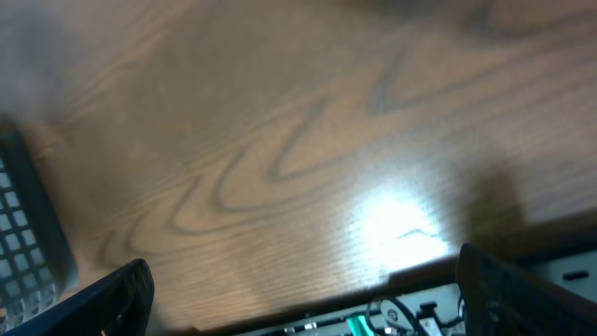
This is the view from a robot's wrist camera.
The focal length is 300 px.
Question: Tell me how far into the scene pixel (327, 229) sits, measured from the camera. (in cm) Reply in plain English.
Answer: The distance between the lens and pixel (327, 229) is 33.2 cm.

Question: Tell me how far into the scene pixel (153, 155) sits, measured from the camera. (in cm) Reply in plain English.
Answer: The distance between the lens and pixel (153, 155) is 42.3 cm.

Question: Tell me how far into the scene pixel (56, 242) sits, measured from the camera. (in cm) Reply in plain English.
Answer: The distance between the lens and pixel (56, 242) is 54.6 cm.

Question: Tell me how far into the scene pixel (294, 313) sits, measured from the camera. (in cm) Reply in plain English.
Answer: The distance between the lens and pixel (294, 313) is 37.0 cm.

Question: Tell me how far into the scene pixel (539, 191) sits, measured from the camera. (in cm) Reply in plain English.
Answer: The distance between the lens and pixel (539, 191) is 24.6 cm.

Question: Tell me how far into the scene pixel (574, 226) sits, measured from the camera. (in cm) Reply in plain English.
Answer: The distance between the lens and pixel (574, 226) is 24.1 cm.

